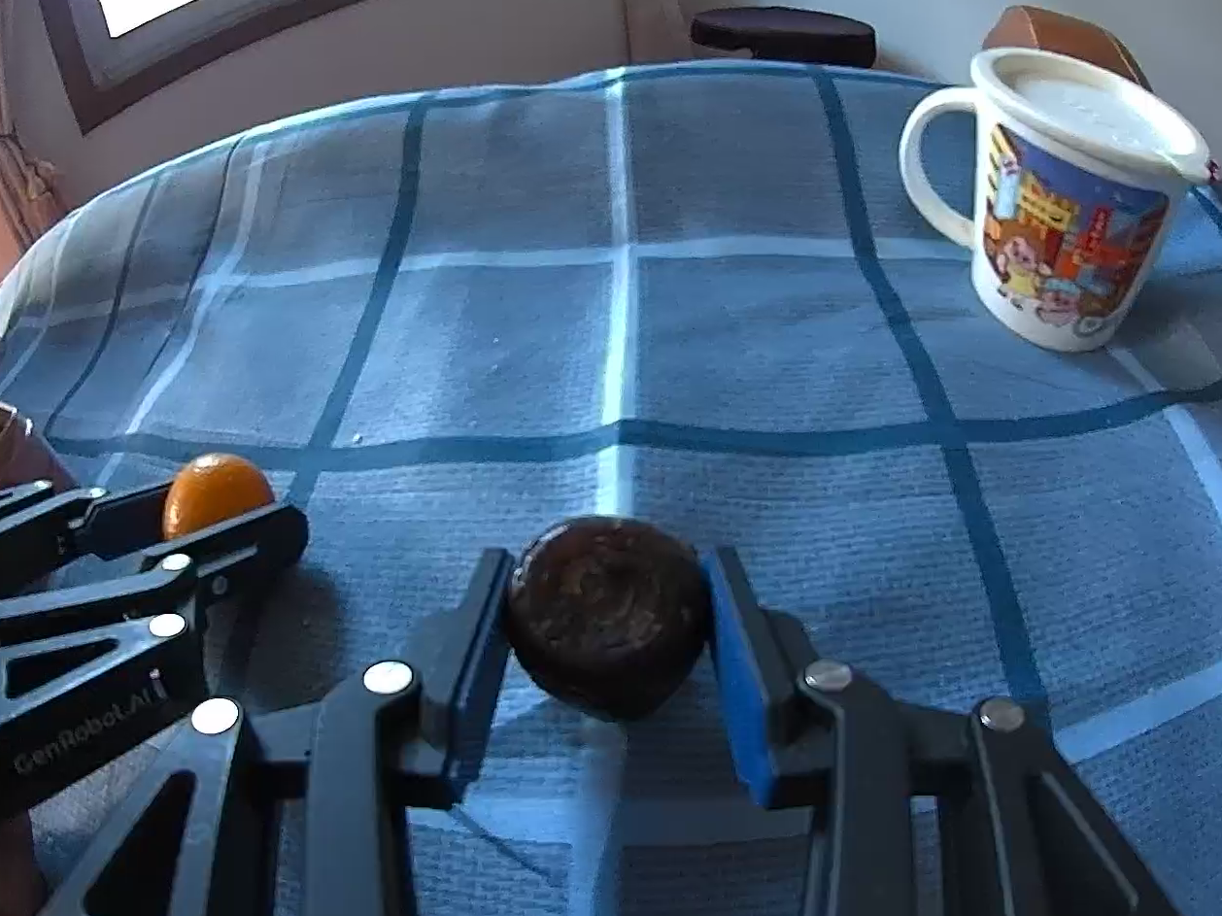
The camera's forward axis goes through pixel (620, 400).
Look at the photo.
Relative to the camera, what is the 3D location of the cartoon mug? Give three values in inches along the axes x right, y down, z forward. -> [5.8, -2.7, 5.7]
